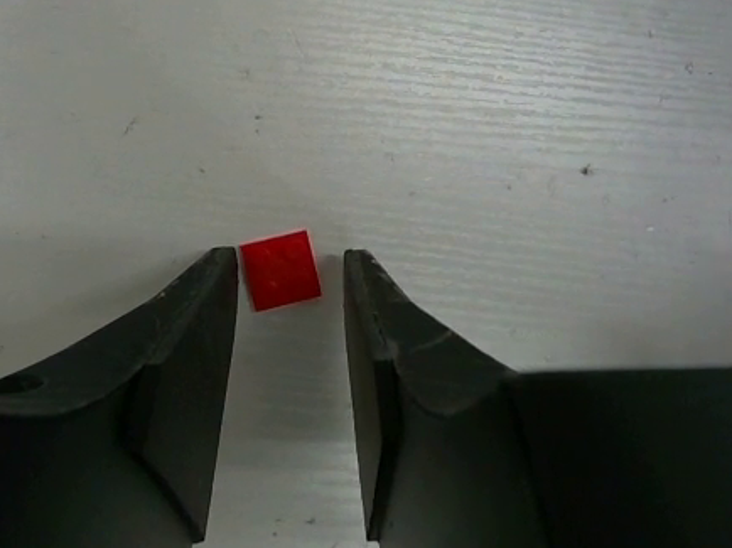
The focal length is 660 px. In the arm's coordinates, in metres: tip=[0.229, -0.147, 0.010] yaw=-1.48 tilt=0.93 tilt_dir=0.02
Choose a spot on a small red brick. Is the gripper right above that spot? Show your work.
Small red brick: pixel (277, 263)
Spot straight below the gripper: (298, 260)
Error right in the image ≈ -0.005 m
Error up in the image ≈ -0.001 m
Image right, in the arm's axes = (cos(yaw), sin(yaw)) = (cos(-1.48), sin(-1.48)) = (0.091, -0.996)
Image up, in the arm's axes = (-sin(yaw), cos(yaw)) = (0.996, 0.091)
Move = error right · image right + error up · image up = -0.005 · (0.091, -0.996) + (-0.001) · (0.996, 0.091) = (-0.001, 0.005) m
Target = tip + move = (0.229, -0.147) + (-0.001, 0.005) = (0.228, -0.142) m
Distance to move = √((-0.001)² + 0.005²) = 0.005 m
Lined up (within 0.02 m)? 0.005 < 0.02, so yes
